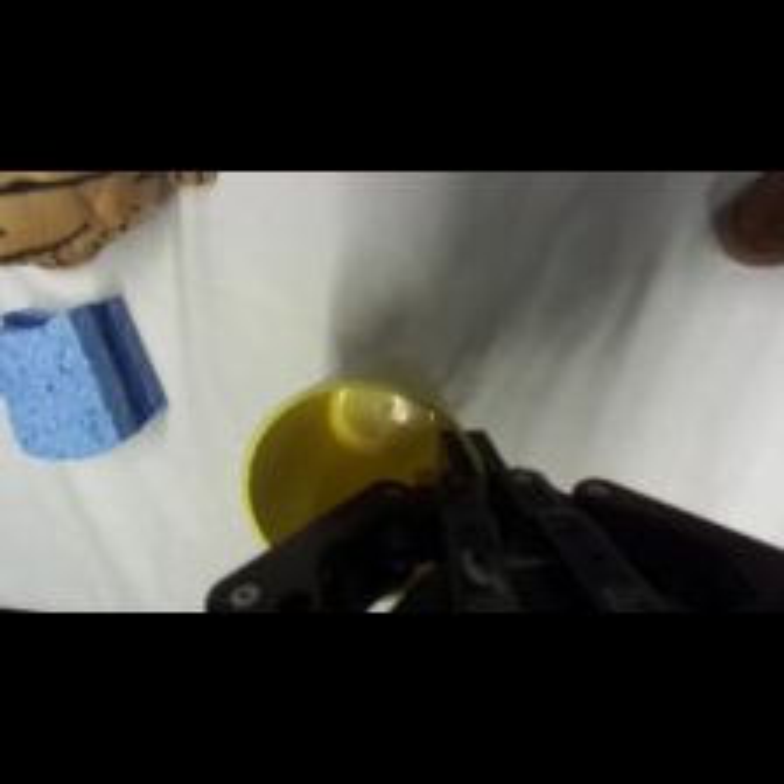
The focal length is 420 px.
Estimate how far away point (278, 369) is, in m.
0.241
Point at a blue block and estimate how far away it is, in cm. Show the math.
Position in the image: (75, 376)
Endpoints: (55, 312), (101, 451)
Apparent size = √((101 − 55)² + (451 − 312)²) = 146 px
Physical size ≈ 7.2 cm
Distance from the camera = focal length × physical size ÷ apparent size = 420 × 7.2 ÷ 146 = 20.7 cm
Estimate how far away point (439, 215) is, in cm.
20.5
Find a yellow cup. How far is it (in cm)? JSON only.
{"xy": [337, 460], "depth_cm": 19.8}
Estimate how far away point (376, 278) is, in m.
0.218
